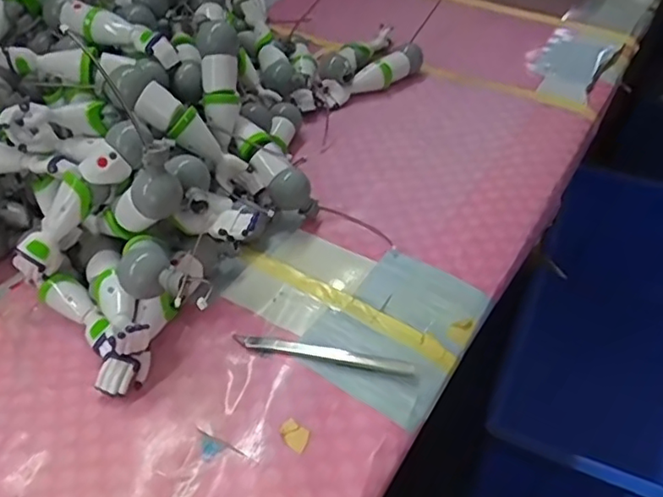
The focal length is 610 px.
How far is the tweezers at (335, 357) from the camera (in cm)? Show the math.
Edges: (233, 338), (415, 370)
Physical size parallel to the image plane: about 13.6 cm
Apparent size = sqrt((415 - 233)^2 + (370 - 338)^2) = 185 px
Distance = focal length * physical size / apparent size = 610 * 13.6 / 185 = 44.8 cm
